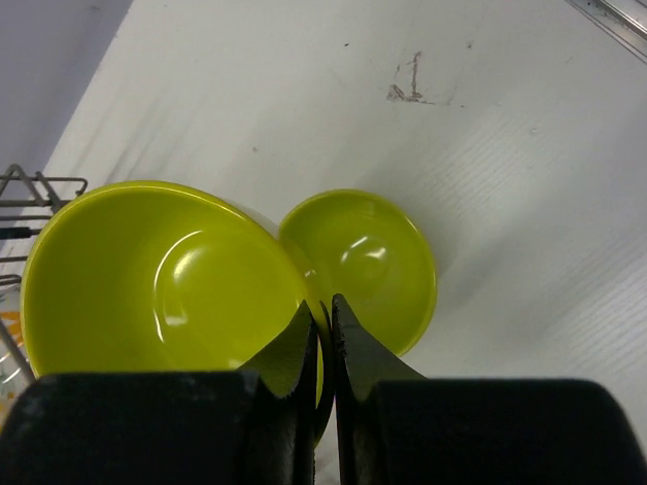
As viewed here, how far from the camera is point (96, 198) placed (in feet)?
0.438

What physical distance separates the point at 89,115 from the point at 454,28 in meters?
0.356

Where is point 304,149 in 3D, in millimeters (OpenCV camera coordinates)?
(-15, -72, 316)

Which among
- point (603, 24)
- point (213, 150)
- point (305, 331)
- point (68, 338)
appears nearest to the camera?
point (305, 331)

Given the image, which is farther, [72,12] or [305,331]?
[72,12]

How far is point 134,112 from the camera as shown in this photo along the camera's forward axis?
1.267 ft

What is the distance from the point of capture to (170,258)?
0.167m

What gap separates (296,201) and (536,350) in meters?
0.201

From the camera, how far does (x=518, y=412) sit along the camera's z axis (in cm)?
3.2

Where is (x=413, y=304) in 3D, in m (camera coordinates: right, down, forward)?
(0.056, 0.039, 0.252)

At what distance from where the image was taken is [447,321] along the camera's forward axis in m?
0.280

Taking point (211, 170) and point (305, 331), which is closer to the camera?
point (305, 331)

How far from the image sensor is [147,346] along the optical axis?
0.171 meters

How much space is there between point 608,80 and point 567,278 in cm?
11.9

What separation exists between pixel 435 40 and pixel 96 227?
0.789 feet

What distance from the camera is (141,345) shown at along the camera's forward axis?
170 millimetres

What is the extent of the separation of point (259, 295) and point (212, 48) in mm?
267

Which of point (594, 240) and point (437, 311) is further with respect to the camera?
point (437, 311)

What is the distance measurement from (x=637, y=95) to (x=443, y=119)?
10.8cm

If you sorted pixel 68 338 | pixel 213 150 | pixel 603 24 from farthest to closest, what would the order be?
pixel 213 150 → pixel 603 24 → pixel 68 338

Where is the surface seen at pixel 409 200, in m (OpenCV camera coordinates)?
(0.061, -0.030, 0.285)

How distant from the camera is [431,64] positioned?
0.274m

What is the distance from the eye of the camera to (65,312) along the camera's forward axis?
0.151m
